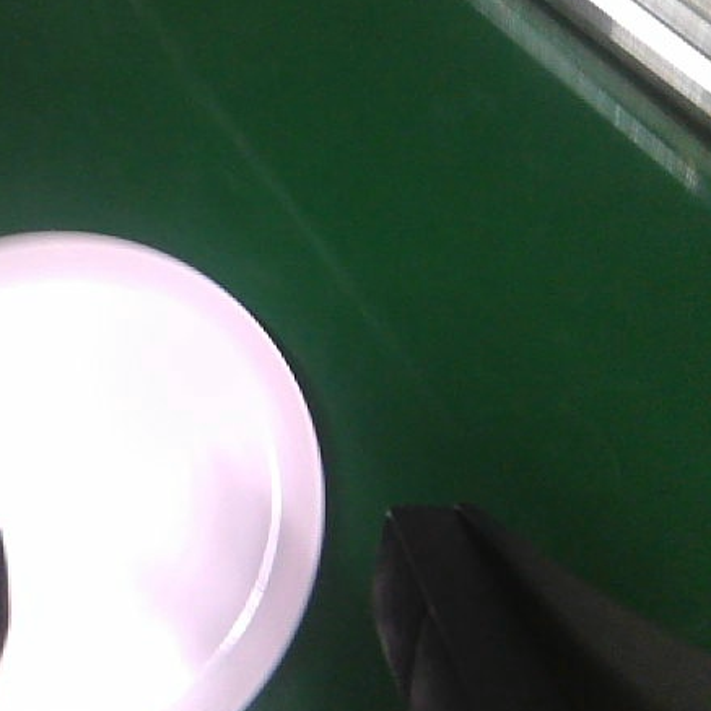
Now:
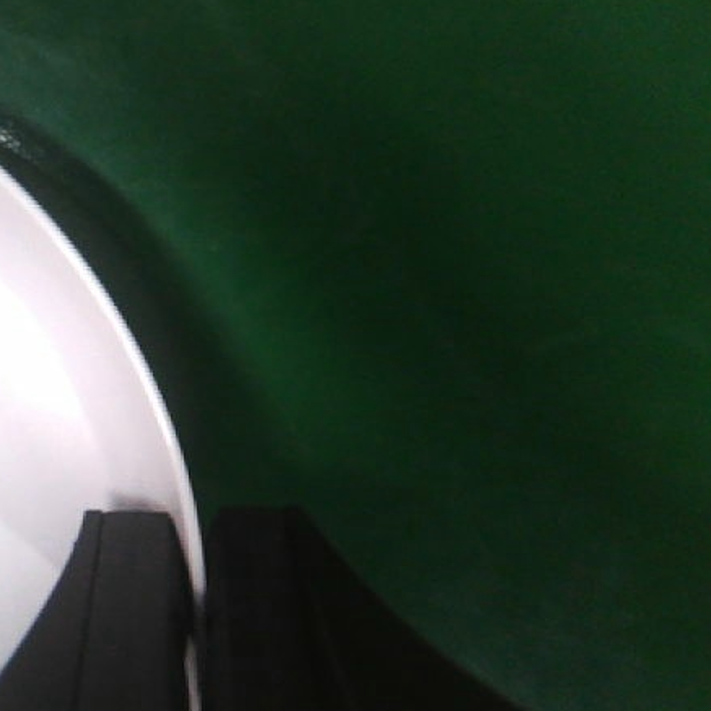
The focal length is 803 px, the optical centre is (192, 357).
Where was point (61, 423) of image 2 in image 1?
[238, 430]
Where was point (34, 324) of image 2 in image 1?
[230, 382]
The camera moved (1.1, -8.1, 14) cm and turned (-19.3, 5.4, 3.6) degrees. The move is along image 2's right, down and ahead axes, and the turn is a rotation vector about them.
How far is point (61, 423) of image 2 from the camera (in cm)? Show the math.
Match in image 1: (238, 430)
Lens distortion: small
With the camera's turn undone = (238, 430) rotated by (19.3, -5.4, -3.6) degrees = (158, 155)
Parallax in y = 155 - 423 = -268 px
Pixels from centre = 155 - 357 = -202 px
Depth = (focal length * move down - pixels from centre * move ahead) / parallax = (803 * (-8.1) - (-202) * 14) / (-268) = (-6504.3 - (-2828)) / (-268) = -3676.3 / (-268) = 13.7 cm
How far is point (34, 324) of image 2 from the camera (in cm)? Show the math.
Match in image 1: (230, 382)
Lens distortion: small
With the camera's turn undone = (230, 382) rotated by (19.3, -5.4, -3.6) degrees = (146, 103)
Parallax in y = 103 - 324 = -221 px
Pixels from centre = 103 - 357 = -254 px
Depth = (focal length * move down - pixels from centre * move ahead) / parallax = (803 * (-8.1) - (-254) * 14) / (-221) = (-6504.3 - (-3556)) / (-221) = -2948.3 / (-221) = 13.3 cm
